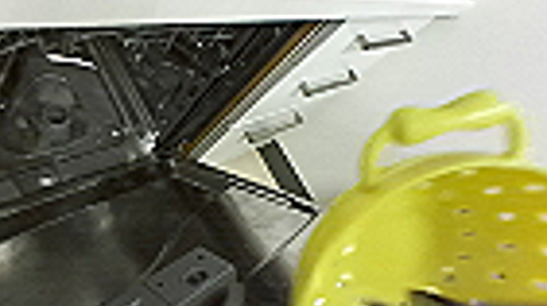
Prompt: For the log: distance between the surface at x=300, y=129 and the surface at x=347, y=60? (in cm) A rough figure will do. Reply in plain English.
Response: Roughly 42 centimetres in a straight line.

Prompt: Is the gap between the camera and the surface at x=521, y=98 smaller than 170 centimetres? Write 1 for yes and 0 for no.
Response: 1

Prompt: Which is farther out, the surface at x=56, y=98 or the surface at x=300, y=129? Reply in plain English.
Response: The surface at x=300, y=129 is farther.

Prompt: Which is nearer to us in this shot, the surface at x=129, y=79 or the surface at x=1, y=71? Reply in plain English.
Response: Going with the surface at x=1, y=71.

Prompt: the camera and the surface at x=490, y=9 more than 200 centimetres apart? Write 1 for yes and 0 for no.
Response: 0

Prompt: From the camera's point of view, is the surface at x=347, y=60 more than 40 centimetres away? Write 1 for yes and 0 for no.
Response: 1

